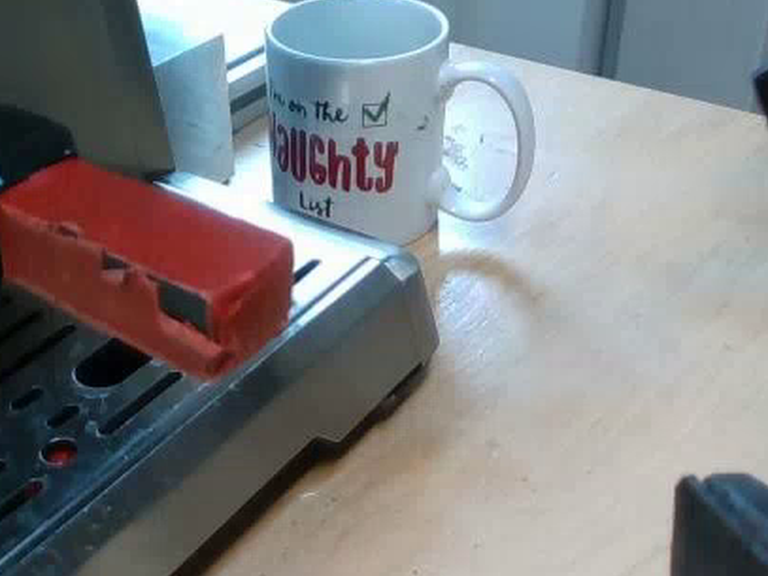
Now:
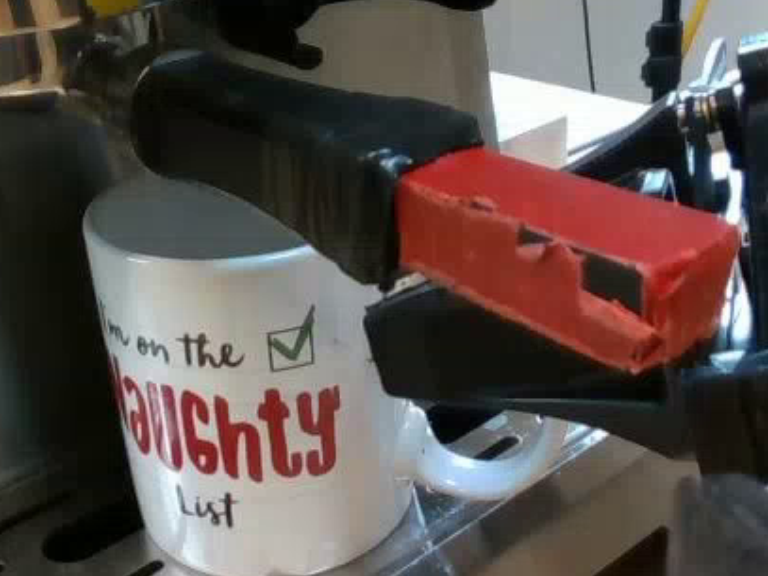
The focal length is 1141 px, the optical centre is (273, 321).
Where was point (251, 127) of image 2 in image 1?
out of view
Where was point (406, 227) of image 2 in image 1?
[4, 246]
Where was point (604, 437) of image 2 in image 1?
[258, 366]
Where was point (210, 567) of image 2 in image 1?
out of view
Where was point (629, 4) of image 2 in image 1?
out of view
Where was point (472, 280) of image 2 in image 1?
[68, 298]
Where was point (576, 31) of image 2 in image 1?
out of view
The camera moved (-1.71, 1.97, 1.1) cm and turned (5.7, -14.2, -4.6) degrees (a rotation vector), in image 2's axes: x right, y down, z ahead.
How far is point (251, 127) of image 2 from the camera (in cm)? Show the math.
Match in image 1: out of view, so can't triangulate
Depth: about 20.0 cm
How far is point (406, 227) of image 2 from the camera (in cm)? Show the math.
Match in image 1: (4, 246)
Lens distortion: small
Without the rotation = (4, 246) rotated by (-5.7, 14.2, 4.6) degrees = (294, 351)
Shift in y = 351 - 227 = 124 px
Pixels from centre = 351 - 321 = 30 px
Depth = (focal length * move down - pixels from centre * move ahead) / shift = (1141 * 1.97 - 30 * 1.1) / 124 = (2247.77 - 33) / 124 = 2214.77 / 124 = 17.9 cm
